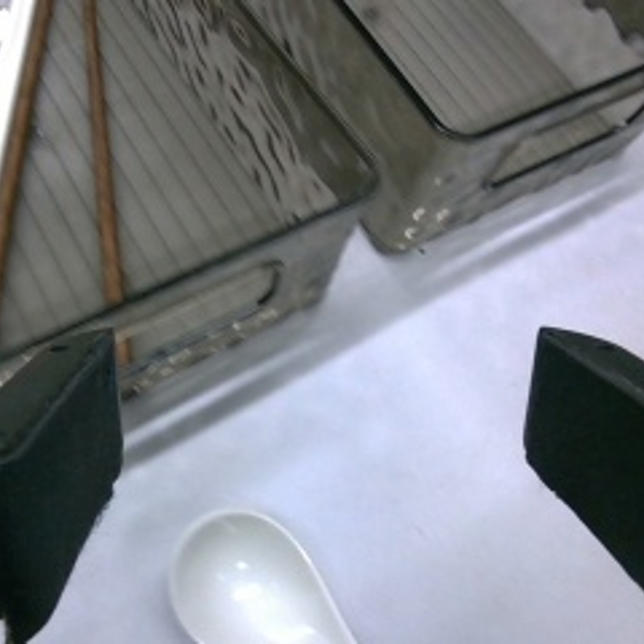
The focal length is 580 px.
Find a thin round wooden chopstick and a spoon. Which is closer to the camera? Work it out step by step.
Thin round wooden chopstick: at (95, 73), depth ≈ 26.7 cm
Spoon: at (248, 594), depth ≈ 18.2 cm
Comparison: 18.2 < 26.7
Closer to the camera: spoon
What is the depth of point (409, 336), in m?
0.237
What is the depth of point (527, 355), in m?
0.240
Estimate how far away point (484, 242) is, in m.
0.259
